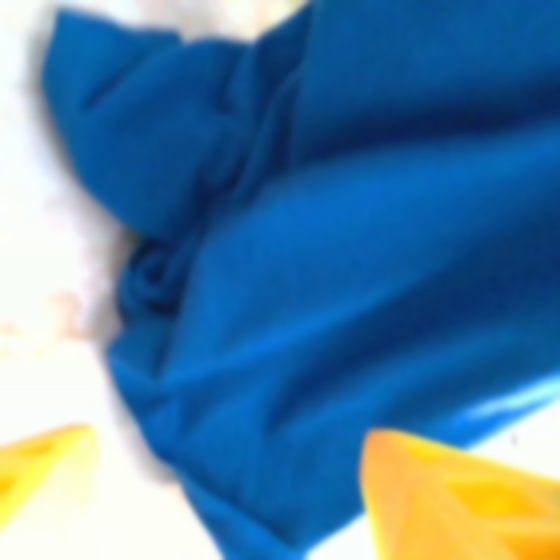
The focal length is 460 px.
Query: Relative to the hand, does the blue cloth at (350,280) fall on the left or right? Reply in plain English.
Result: My answer: right.
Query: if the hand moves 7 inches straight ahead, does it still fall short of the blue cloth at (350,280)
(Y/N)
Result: N
